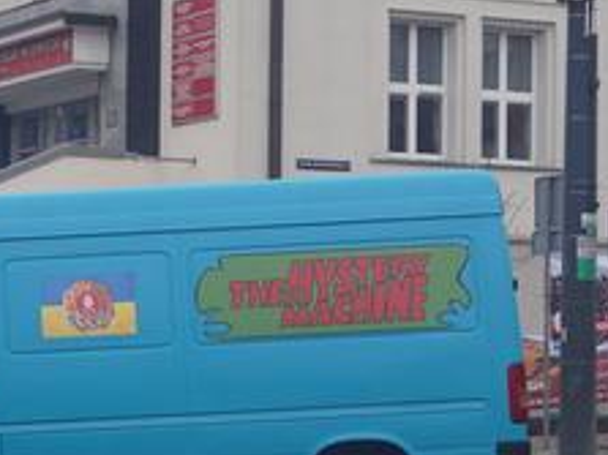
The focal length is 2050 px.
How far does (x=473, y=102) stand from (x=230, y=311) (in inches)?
702

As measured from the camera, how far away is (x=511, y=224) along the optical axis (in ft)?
100.0

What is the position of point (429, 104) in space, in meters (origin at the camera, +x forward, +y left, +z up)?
(30.27, -1.81, 1.79)

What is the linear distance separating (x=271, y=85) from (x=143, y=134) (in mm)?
2732

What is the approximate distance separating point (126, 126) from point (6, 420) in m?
17.9

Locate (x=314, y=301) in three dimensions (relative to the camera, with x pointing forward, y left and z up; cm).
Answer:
(1299, -7, -46)

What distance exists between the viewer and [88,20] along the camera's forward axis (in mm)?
30533

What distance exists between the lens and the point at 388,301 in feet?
42.9

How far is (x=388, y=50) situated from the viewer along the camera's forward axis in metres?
29.5

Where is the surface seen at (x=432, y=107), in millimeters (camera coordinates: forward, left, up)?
(30306, -1854, 1749)

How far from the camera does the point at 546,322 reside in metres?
23.1

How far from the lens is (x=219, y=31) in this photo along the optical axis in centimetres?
2859

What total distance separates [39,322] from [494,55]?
1899 centimetres

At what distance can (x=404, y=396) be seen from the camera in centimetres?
1295

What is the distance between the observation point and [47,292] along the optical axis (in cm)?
1269

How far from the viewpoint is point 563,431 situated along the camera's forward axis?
820 inches
